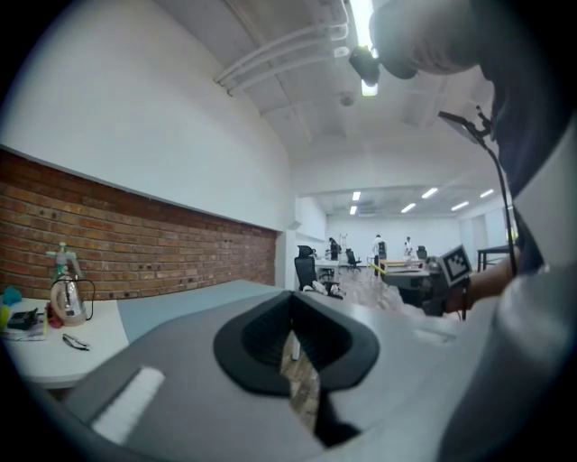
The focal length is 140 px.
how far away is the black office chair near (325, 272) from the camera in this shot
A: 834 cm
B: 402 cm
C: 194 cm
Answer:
B
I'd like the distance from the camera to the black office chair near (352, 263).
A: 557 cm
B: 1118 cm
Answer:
A
